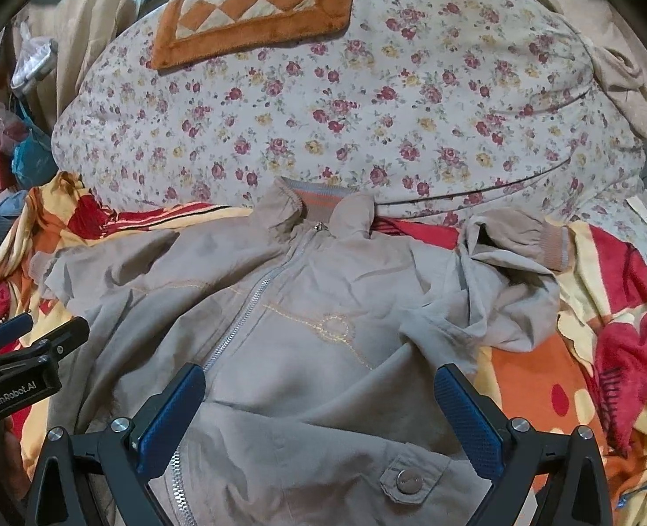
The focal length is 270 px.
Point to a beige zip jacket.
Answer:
(313, 328)

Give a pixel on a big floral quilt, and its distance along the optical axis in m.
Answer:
(357, 108), 0.375 m

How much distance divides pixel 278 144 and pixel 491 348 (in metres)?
0.398

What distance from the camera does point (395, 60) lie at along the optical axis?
1.121ft

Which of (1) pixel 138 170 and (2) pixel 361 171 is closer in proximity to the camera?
(2) pixel 361 171

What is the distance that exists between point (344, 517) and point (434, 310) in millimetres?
150

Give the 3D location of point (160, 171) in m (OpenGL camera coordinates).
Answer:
(-0.316, 0.188, -0.444)

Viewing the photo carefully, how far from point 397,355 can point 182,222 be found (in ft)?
1.377

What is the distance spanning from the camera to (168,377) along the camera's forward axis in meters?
0.162

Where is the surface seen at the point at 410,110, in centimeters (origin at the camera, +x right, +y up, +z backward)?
(13.5, 24.0, -36.1)

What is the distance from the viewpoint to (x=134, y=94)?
1.384 feet

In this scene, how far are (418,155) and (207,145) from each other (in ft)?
1.156

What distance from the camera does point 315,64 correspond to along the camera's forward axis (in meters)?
0.364

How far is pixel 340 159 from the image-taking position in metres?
0.387

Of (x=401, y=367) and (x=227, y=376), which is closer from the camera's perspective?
(x=401, y=367)

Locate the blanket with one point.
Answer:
(599, 351)

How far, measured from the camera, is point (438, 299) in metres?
0.209

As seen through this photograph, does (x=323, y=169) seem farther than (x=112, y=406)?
Yes

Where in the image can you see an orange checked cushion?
(251, 16)

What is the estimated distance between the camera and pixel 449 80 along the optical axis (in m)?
0.340

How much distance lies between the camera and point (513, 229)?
11.16 inches
